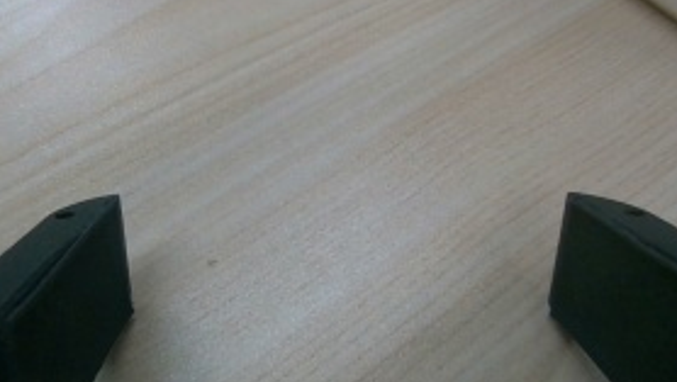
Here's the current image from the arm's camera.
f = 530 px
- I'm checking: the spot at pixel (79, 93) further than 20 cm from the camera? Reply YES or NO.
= NO
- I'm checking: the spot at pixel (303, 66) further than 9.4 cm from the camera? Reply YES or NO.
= YES
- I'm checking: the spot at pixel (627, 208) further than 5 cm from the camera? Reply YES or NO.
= YES
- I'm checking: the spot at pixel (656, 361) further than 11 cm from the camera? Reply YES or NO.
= NO
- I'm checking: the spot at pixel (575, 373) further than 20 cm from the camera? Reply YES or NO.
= NO
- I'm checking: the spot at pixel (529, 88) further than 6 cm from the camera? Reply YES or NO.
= YES
